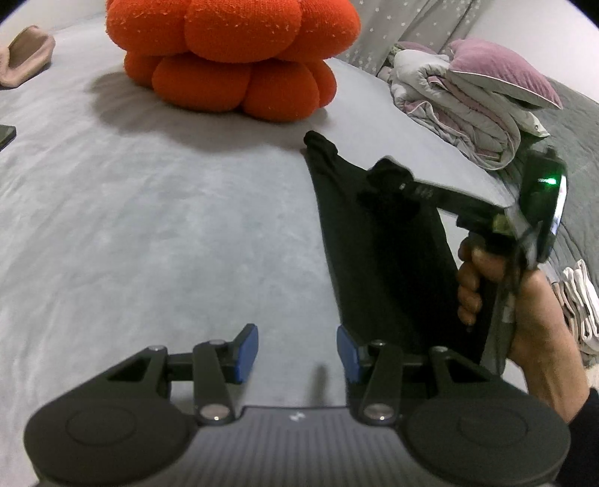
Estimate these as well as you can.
Question: Is pixel (x=120, y=287) at a shallower depth than pixel (x=468, y=80)?
Answer: Yes

Question: How far is pixel (x=296, y=70) from me, looking through this camera?
Answer: About 33.1 cm

Question: Is pixel (x=344, y=380) or is pixel (x=477, y=166) the farther one from the camera?
Answer: Pixel (x=477, y=166)

Question: Which lies at a shorter distance from the camera: pixel (x=517, y=294) or pixel (x=469, y=255)?
Answer: Pixel (x=517, y=294)

Question: From pixel (x=120, y=287), how far is pixel (x=469, y=255)?
Answer: About 27.8 cm

